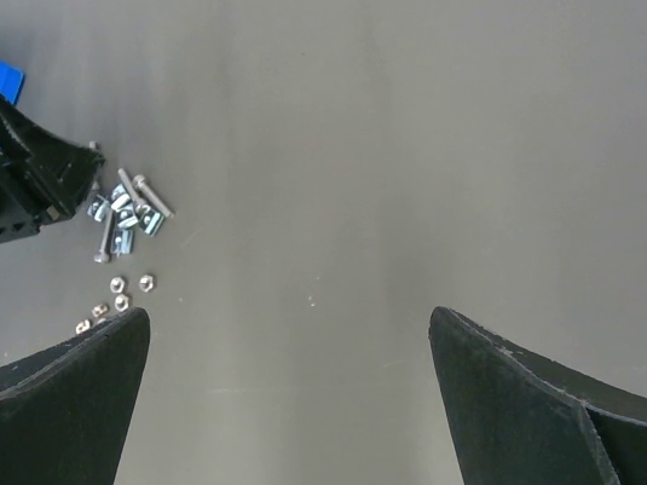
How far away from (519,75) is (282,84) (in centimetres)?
17.0

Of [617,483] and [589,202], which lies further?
[589,202]

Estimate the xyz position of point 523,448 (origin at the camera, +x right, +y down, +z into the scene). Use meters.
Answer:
(0.037, 0.039, 0.089)

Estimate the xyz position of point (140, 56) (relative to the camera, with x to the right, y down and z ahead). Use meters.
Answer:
(-0.167, -0.171, 0.427)

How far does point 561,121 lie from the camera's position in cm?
29.8

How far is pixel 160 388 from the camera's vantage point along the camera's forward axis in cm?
36.0

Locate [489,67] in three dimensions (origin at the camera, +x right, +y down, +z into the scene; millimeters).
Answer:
(109, -116, 319)

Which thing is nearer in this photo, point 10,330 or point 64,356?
point 64,356

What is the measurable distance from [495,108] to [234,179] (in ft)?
0.64

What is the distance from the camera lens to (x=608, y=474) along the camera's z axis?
65mm

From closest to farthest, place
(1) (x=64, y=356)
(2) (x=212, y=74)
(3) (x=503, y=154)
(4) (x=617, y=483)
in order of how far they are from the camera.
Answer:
(4) (x=617, y=483) → (1) (x=64, y=356) → (3) (x=503, y=154) → (2) (x=212, y=74)

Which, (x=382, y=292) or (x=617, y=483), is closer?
(x=617, y=483)

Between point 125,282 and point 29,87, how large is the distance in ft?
0.83

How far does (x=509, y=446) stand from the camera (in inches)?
3.73

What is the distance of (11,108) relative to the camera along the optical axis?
0.29m

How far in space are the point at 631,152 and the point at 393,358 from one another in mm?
185

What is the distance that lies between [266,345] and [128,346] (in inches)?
8.36

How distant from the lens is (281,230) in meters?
0.35

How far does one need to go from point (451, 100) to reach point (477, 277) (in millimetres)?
120

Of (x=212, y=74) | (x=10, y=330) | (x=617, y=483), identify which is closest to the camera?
(x=617, y=483)

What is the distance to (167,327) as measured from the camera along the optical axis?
14.44 inches

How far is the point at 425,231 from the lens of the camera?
12.35 inches

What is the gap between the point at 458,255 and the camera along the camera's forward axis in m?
0.30
